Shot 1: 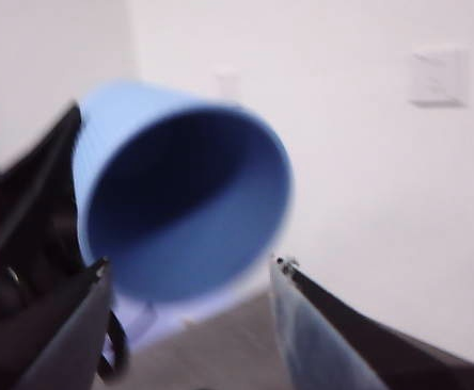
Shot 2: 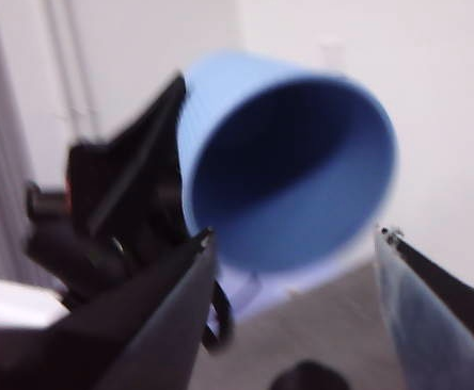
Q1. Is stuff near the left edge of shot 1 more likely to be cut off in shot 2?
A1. no

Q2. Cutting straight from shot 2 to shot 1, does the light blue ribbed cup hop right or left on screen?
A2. left

